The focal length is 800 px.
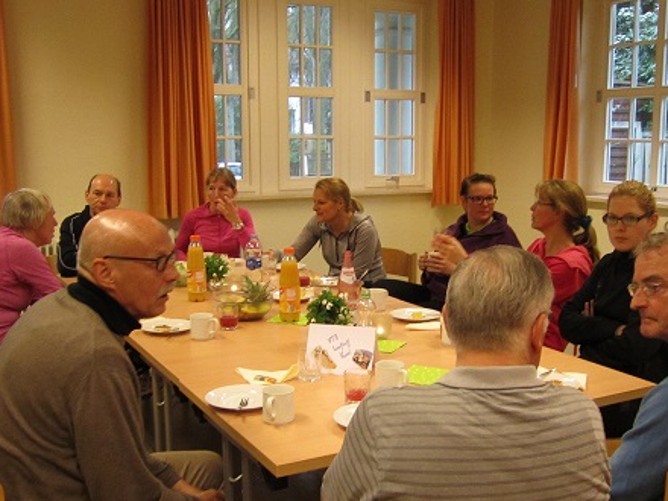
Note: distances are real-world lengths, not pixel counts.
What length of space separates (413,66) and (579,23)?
4.92 feet

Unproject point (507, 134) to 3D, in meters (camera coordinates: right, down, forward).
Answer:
(1.60, -1.07, 7.38)

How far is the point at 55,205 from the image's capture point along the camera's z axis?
19.2ft

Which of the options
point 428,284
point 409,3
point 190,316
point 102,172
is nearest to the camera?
point 190,316

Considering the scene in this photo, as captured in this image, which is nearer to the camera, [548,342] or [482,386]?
[482,386]

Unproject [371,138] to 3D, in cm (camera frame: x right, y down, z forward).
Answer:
(33, -99, 712)

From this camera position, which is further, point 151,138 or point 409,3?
point 409,3

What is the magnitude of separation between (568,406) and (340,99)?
5742 millimetres

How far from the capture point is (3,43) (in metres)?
5.49

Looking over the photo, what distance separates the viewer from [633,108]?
21.0 ft

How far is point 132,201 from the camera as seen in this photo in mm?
6154

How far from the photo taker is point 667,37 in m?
6.05

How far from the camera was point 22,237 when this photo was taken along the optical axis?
3.50 meters

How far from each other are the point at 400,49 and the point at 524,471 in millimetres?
6282

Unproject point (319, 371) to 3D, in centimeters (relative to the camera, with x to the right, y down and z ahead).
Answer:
(-5, 38, 255)

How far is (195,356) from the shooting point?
9.28 feet

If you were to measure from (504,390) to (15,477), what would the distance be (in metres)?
1.03

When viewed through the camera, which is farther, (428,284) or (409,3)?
(409,3)

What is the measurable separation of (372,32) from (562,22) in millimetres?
1588

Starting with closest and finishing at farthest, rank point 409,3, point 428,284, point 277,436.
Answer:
1. point 277,436
2. point 428,284
3. point 409,3

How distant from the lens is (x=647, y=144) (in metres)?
6.31

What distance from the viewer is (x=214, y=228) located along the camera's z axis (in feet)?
17.0

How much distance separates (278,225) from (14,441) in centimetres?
509
